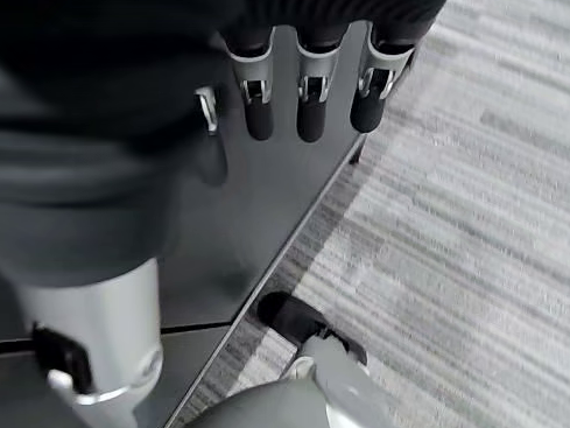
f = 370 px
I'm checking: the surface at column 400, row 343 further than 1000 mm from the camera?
no
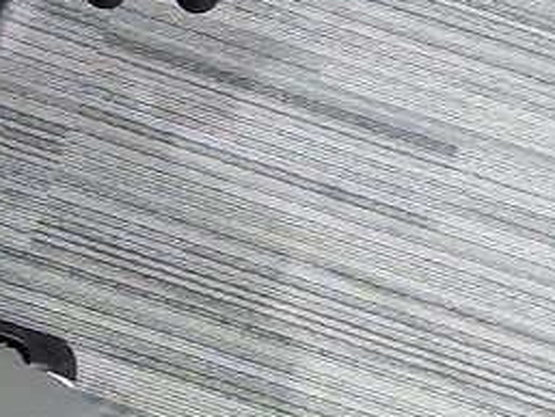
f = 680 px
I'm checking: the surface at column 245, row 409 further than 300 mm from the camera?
yes
